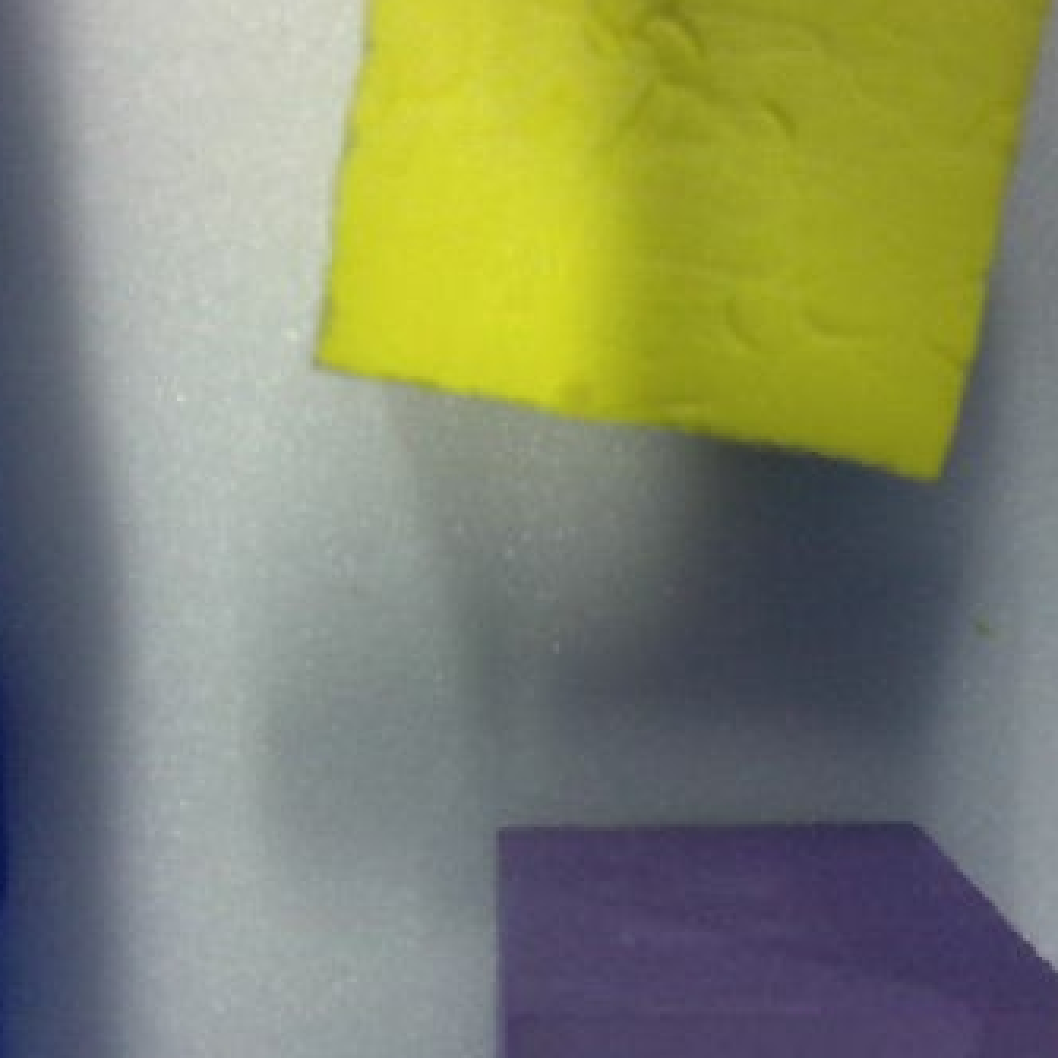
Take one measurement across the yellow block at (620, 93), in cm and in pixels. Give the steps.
True span ≈ 5.7 cm
Edges: (366, 47), (1009, 164)
Apparent span = √((1009 - 366)² + (164 - 47)²) = 654 px
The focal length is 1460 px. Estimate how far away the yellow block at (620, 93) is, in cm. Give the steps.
Depth = focal length · true span / apparent span = 1460 · 5.7 / 654 = 12.7 cm
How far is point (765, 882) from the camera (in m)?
0.18
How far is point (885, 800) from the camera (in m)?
0.20
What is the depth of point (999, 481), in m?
0.20
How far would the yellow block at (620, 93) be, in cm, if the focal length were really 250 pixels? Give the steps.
Depth = focal length · true span / apparent span = 250 · 5.7 / 654 = 2.2 cm
